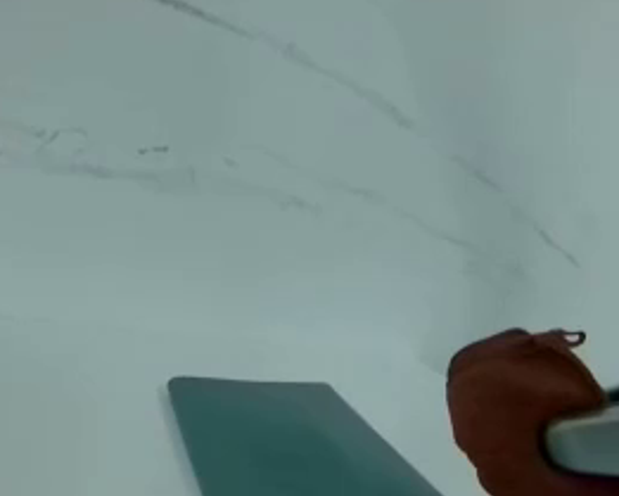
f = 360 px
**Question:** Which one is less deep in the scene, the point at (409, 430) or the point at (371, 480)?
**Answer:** the point at (371, 480)

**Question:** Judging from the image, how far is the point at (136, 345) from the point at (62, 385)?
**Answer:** approximately 9.1 centimetres

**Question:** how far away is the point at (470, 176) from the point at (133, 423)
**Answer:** approximately 52.0 centimetres

